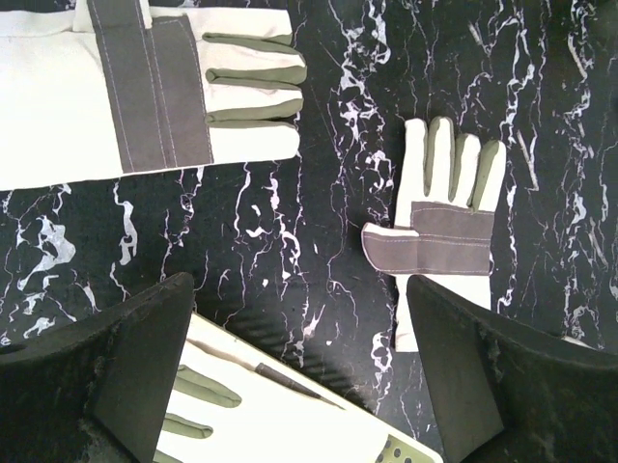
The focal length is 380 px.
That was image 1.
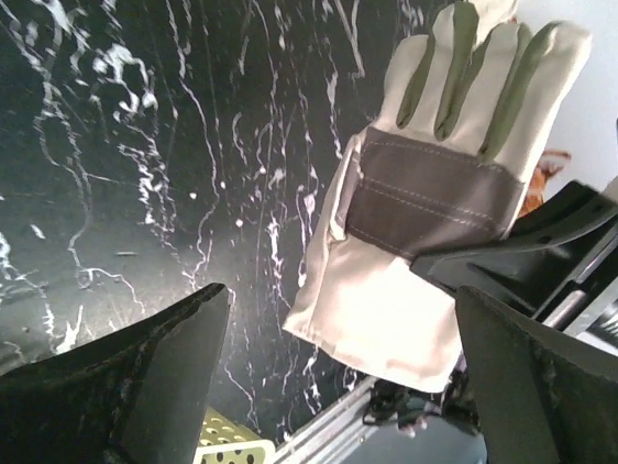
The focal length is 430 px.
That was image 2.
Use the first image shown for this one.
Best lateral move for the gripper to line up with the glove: right.
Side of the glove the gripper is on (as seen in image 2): left
